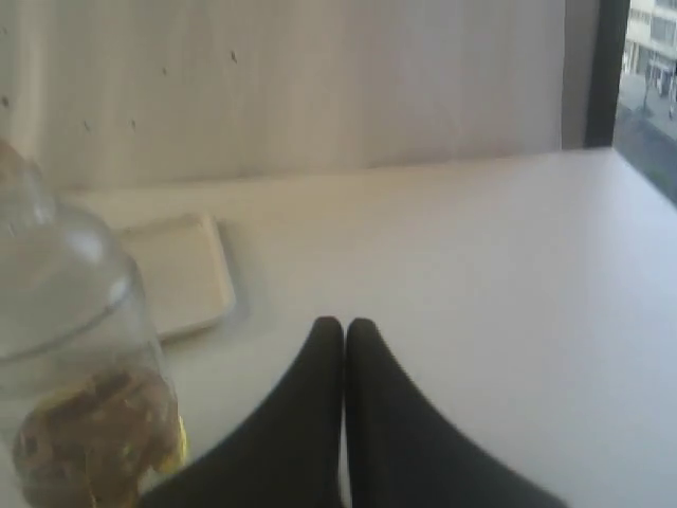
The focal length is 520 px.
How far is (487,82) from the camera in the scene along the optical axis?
0.659 m

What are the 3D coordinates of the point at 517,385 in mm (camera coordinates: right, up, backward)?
(127, -109, -369)

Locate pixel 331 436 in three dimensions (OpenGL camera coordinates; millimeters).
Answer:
(-1, -29, -75)

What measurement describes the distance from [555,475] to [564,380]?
0.080 m

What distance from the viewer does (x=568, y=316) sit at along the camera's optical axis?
42.7 cm

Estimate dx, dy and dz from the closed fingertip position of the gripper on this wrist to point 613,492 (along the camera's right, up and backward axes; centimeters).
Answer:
(15.1, -11.1, -17.1)

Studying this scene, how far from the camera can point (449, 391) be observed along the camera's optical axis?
0.373m

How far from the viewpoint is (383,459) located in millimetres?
65

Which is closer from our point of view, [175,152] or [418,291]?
[418,291]

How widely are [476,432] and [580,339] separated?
12.6 cm

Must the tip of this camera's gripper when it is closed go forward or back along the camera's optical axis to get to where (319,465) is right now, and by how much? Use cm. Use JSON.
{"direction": "back", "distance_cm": 5.6}

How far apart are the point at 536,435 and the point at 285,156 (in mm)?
483

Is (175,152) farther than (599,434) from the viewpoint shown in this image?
Yes

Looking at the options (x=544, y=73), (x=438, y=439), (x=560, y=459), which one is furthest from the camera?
(x=544, y=73)

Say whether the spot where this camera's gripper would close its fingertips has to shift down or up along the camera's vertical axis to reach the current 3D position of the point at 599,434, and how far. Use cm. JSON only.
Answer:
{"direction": "down", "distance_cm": 9.2}

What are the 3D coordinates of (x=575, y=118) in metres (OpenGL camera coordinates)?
(0.314, 0.148, -0.691)

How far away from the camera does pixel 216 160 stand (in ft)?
2.334

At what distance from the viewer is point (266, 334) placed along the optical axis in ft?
1.493

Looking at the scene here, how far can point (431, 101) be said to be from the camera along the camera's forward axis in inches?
26.32

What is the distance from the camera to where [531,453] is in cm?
32.0

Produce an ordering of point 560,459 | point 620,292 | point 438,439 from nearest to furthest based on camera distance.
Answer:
point 438,439 → point 560,459 → point 620,292

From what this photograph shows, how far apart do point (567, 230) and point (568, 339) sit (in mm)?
180

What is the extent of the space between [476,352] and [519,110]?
39.5cm

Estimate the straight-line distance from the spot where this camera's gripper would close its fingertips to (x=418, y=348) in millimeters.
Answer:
307

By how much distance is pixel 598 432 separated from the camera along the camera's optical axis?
1.074 ft

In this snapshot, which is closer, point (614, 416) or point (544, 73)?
point (614, 416)

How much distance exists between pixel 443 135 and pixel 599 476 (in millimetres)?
476
